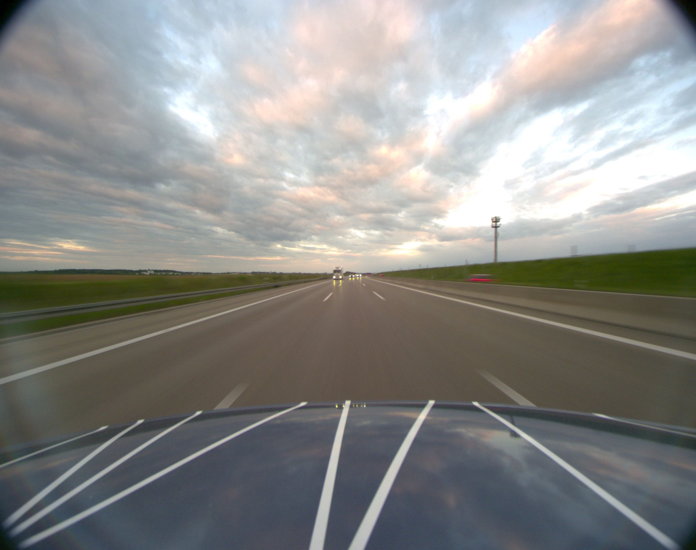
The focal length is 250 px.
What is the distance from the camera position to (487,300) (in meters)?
12.1

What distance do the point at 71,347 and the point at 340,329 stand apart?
268 inches

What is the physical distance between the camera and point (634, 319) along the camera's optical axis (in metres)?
5.93

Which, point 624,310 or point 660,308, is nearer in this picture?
point 660,308

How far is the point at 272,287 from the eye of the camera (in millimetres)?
29453

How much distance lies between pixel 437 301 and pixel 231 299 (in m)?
14.1

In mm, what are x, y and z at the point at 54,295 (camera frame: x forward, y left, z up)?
(10389, 12297, -869)

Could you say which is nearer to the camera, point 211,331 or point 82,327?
point 211,331

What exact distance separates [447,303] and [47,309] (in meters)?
16.1

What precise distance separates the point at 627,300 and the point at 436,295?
10.2 metres

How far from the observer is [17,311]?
853 cm

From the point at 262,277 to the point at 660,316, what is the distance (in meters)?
35.2

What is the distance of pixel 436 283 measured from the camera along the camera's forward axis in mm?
19939

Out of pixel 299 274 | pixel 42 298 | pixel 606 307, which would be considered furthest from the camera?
pixel 299 274

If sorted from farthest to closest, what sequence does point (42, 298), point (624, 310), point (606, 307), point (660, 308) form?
point (42, 298), point (606, 307), point (624, 310), point (660, 308)

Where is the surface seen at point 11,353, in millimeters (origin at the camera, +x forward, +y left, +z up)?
(5909, 8024, -1868)

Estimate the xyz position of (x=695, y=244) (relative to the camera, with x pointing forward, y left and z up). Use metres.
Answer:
(24.69, -34.55, 3.06)

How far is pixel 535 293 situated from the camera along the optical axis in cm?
921

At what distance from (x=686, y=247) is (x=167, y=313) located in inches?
1774

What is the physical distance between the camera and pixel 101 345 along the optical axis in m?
6.36

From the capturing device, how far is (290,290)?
84.1ft

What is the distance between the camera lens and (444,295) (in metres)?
16.3

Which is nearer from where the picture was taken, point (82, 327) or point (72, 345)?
point (72, 345)
